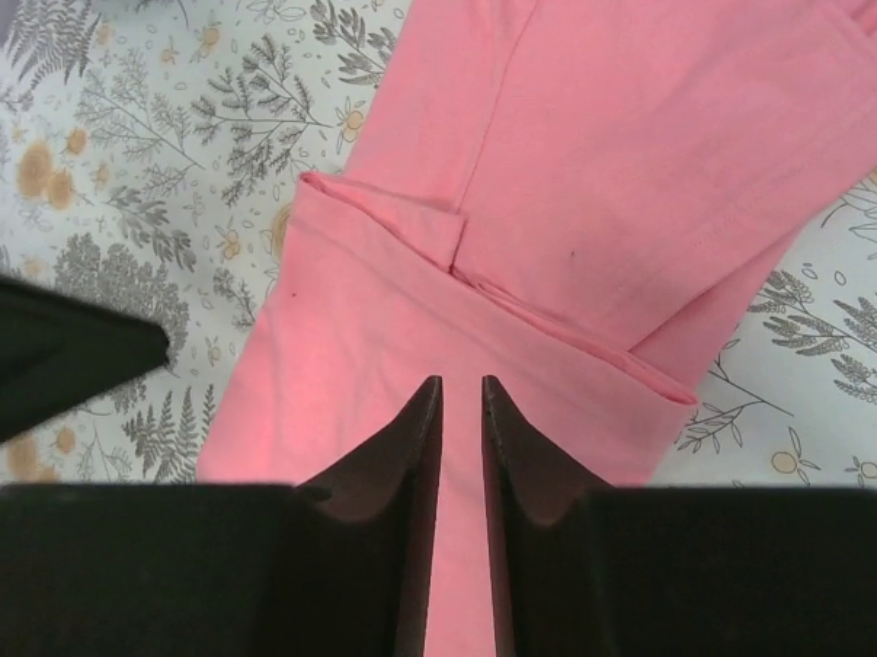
(1) If the floral cloth at <169, 105> were picked up and set down at the pink tee, which way would it have moved across the image: left or right?
Solution: right
(2) is the floral cloth at <169, 105> closer to the camera than the pink tee or farther? one word please
Solution: farther
